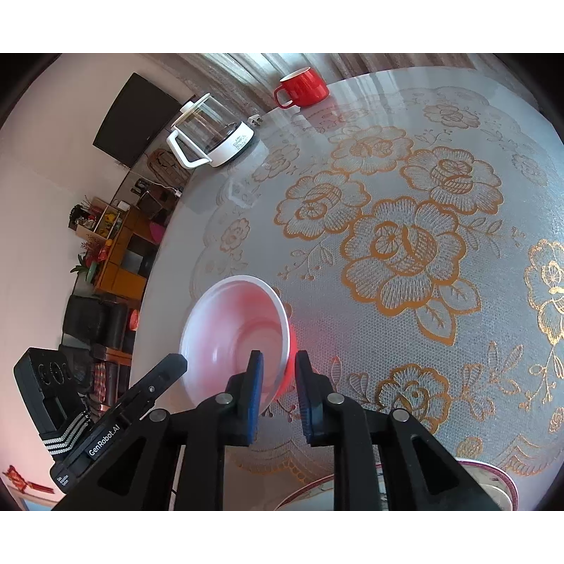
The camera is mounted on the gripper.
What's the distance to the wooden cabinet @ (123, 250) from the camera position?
219.6 cm
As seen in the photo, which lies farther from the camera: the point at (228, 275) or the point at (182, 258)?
The point at (182, 258)
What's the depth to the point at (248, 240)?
26.3 cm
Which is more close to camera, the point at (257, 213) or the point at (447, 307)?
The point at (447, 307)
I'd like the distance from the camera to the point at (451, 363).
10.5 cm
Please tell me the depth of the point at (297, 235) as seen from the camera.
21.9 cm
